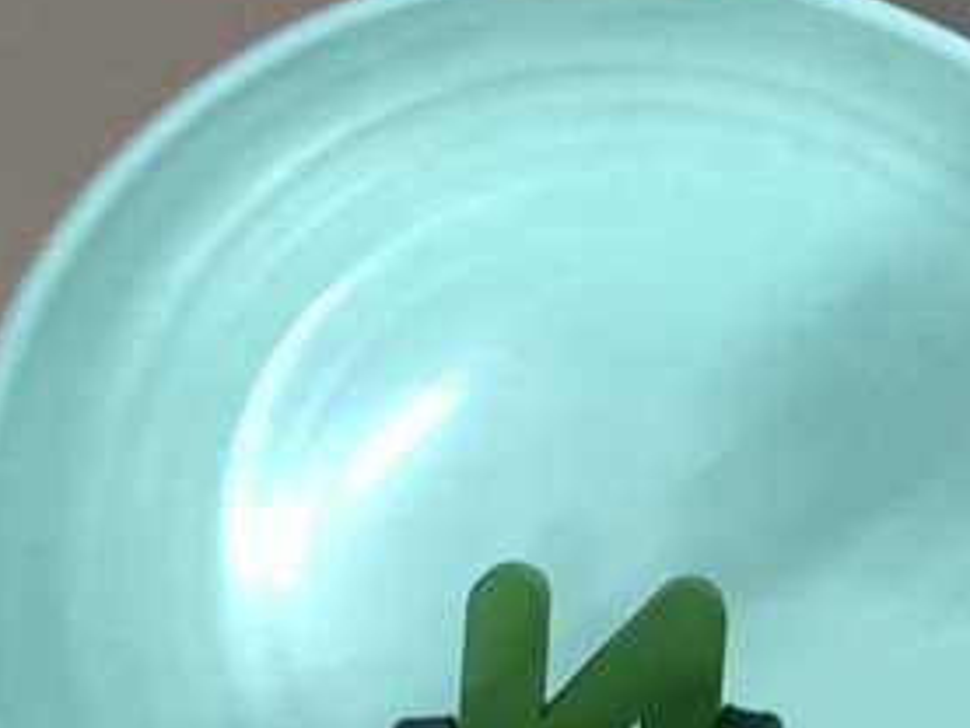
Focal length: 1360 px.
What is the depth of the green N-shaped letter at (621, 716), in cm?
14.9
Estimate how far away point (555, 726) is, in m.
0.147
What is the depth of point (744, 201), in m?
0.186
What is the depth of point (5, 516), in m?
0.186
